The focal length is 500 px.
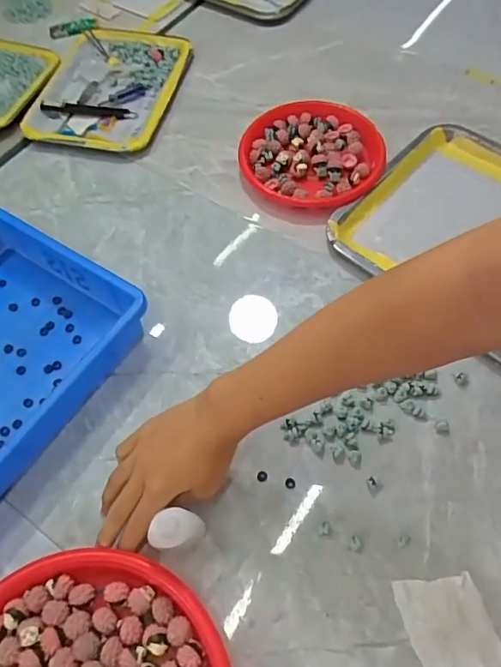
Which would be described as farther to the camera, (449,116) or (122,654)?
(449,116)

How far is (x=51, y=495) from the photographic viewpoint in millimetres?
464

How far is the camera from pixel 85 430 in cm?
49.0

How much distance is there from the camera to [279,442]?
0.477m

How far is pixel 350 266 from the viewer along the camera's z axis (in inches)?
22.15

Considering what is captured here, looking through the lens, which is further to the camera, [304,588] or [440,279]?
[304,588]

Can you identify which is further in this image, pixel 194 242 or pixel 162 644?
pixel 194 242

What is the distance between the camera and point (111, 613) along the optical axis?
0.404m

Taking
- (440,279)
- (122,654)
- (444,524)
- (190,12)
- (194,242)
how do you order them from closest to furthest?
(440,279) < (122,654) < (444,524) < (194,242) < (190,12)

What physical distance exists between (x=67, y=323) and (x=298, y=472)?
29.4 centimetres

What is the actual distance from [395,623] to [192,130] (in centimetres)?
62.3

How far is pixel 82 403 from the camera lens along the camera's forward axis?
50.6 cm

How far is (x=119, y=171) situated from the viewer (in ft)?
2.163

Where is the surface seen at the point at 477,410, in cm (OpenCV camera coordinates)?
(21.8, 7.4, 48.1)

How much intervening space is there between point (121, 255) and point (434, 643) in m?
0.491

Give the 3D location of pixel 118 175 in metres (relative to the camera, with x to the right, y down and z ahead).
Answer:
(-0.173, -0.208, 0.657)

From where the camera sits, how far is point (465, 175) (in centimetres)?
61.8

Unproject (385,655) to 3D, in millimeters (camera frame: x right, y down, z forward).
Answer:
(107, 254, 394)

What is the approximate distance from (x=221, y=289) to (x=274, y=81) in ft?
1.185

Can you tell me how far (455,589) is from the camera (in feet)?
1.348

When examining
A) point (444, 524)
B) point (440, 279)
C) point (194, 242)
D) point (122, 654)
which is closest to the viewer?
point (440, 279)

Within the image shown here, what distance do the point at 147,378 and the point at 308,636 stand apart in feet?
0.900

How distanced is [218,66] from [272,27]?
126mm
